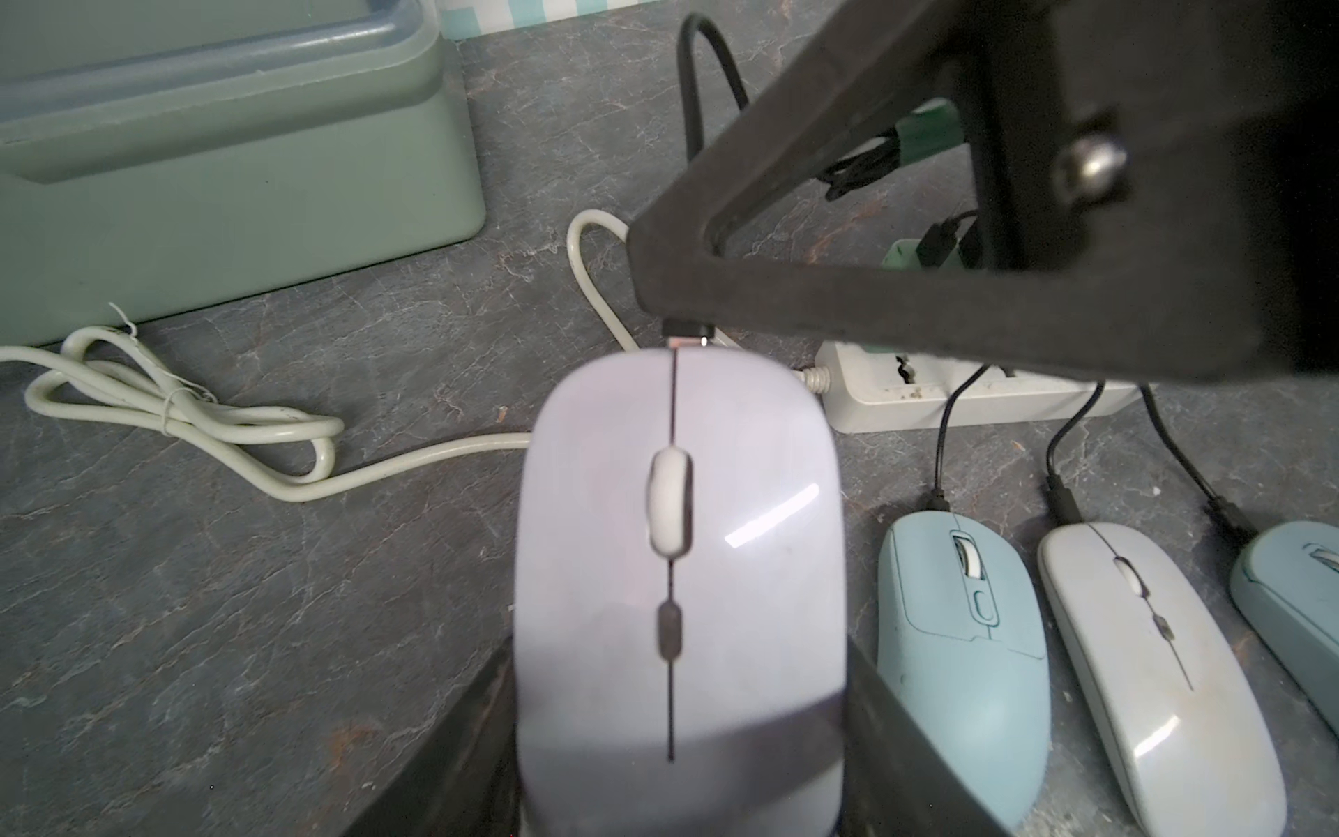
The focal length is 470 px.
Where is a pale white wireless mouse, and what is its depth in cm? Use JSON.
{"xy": [678, 581], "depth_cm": 7.4}
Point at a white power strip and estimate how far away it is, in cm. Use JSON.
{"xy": [942, 396], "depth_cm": 21.8}
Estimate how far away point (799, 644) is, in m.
0.073
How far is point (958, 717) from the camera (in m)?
0.161
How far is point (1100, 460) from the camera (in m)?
0.237
